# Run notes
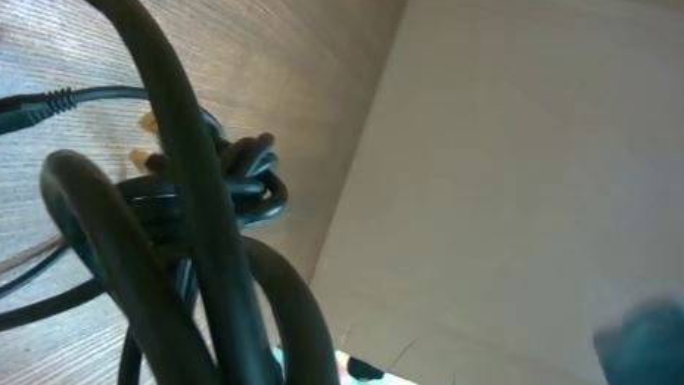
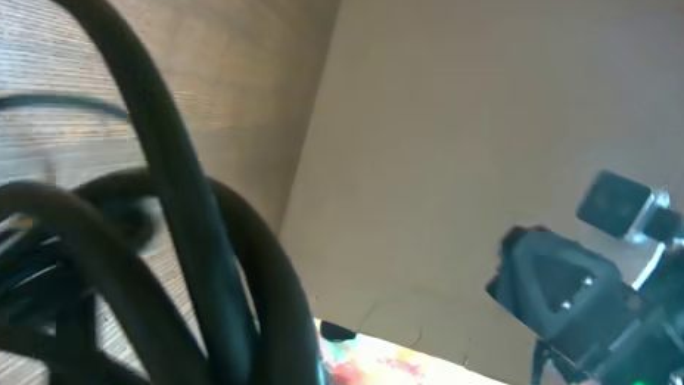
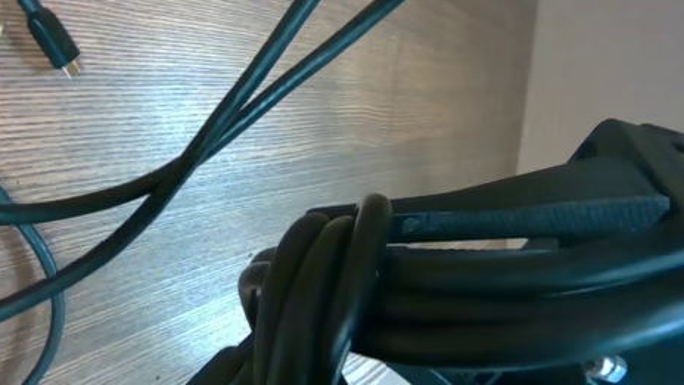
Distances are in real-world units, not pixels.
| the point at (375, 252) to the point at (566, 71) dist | 83.1 cm. |
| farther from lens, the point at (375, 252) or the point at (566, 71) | The point at (566, 71). |
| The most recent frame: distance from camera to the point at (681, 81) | 73.5 cm. |
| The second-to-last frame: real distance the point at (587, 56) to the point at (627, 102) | 10.3 cm. |
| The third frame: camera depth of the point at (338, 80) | 37.8 cm. |
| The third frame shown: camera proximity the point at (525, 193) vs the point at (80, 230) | The point at (525, 193). |
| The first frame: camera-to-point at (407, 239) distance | 94.6 cm. |
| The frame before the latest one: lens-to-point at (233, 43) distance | 49.0 cm. |
